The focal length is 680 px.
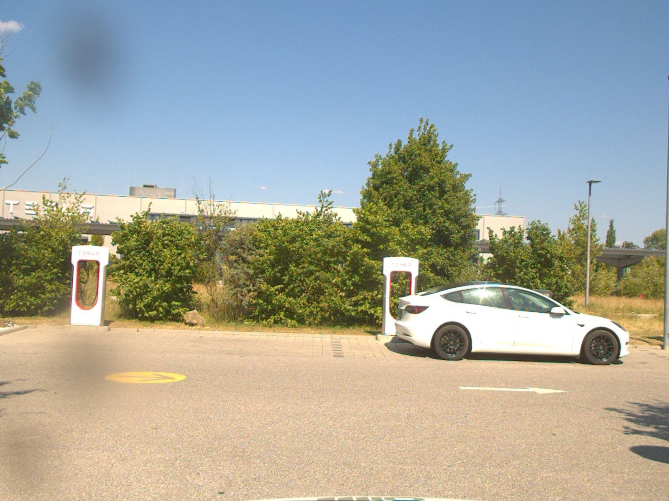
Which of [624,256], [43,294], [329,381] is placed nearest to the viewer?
[329,381]

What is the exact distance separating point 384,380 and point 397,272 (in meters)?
8.41

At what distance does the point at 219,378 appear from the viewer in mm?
8989

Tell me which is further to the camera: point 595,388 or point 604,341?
point 604,341

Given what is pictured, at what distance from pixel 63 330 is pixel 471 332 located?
28.9 ft

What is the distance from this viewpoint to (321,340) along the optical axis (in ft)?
48.2

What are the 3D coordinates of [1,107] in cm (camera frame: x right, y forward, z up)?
(-785, 1588, 322)

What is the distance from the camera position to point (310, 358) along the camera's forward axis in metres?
11.9

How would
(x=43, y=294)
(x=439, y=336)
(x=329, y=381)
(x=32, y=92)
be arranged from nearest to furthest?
(x=329, y=381) → (x=439, y=336) → (x=32, y=92) → (x=43, y=294)

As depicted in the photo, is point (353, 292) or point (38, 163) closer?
point (38, 163)

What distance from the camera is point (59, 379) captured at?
846 centimetres

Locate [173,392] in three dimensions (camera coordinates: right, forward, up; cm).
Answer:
(-188, 787, -158)

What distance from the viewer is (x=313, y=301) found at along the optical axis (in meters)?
18.3

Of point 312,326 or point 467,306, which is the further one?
point 312,326

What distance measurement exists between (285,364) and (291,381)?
1.87 meters

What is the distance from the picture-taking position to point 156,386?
8144mm

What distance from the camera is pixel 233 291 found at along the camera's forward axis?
680 inches

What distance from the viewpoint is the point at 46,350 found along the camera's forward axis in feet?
38.7

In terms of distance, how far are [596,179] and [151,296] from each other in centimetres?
1837

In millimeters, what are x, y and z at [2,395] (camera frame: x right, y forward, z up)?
(-3577, 7277, -1491)

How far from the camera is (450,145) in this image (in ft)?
67.6

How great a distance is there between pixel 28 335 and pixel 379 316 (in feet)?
28.1

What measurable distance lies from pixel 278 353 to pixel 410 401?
5.27m
